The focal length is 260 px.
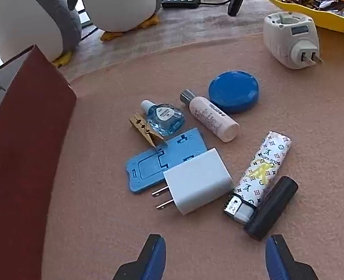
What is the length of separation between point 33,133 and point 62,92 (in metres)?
0.08

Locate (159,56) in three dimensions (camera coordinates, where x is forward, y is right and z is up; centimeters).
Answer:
(34.0, -2.0, 11.1)

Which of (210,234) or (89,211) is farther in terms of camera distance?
(89,211)

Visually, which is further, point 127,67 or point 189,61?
point 127,67

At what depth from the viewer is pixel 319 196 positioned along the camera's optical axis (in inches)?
6.99

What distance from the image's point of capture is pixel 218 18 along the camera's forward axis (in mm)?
356

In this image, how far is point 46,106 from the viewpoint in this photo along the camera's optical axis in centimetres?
28.3

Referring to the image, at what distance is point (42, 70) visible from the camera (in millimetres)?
279

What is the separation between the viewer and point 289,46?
235mm

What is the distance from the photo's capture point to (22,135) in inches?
9.36

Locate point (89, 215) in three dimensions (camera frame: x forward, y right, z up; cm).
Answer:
(23.7, -8.2, -7.0)

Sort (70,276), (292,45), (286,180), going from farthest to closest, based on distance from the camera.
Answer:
(292,45) > (70,276) > (286,180)

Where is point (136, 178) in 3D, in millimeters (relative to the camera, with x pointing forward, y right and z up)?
(237, -33, -34)

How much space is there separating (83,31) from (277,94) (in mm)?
416

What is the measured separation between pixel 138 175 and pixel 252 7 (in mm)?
309

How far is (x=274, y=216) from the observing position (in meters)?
0.17

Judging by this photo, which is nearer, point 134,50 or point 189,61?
point 189,61

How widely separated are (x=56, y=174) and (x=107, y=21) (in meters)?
0.26

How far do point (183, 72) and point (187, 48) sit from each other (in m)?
0.05

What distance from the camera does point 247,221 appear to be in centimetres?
17.7

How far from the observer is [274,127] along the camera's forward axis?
226 millimetres

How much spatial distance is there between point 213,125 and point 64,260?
19.0cm

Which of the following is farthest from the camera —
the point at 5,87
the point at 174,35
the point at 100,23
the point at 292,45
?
the point at 100,23
